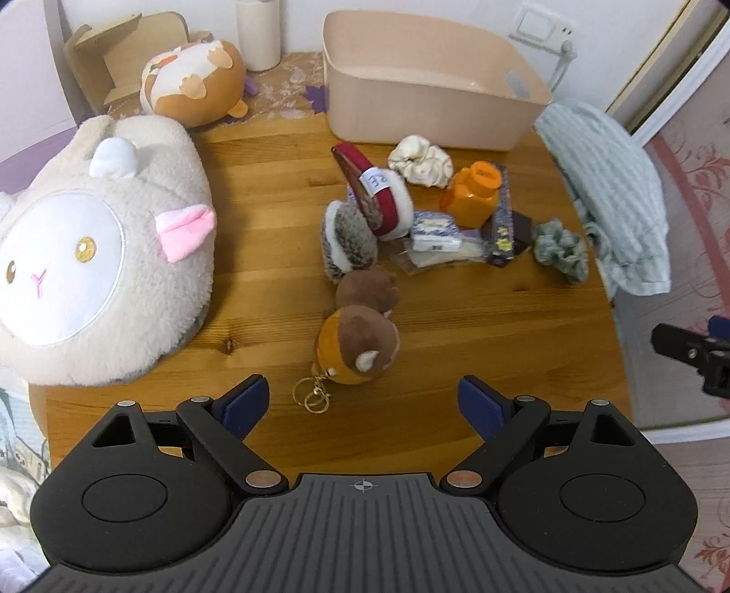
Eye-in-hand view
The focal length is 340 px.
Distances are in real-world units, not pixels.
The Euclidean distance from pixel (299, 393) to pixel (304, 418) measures 0.022 m.
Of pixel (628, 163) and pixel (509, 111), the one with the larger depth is pixel (628, 163).
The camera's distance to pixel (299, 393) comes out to 0.276 m.
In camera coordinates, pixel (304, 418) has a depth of 0.269 m.
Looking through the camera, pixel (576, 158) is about 0.476 m away.
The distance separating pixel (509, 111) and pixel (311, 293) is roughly 0.304 m.
